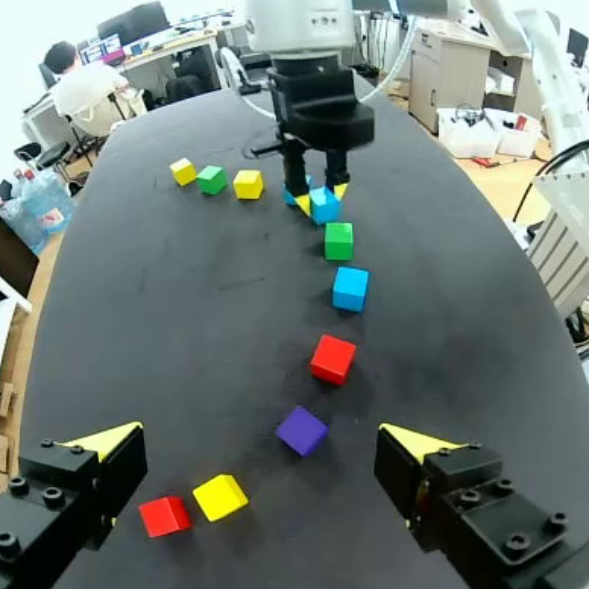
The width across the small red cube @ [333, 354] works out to 0.03 m.
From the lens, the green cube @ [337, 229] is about 0.33 m away.
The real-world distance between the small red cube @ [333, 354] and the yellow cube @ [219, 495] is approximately 0.15 m.
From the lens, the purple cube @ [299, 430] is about 0.24 m away.
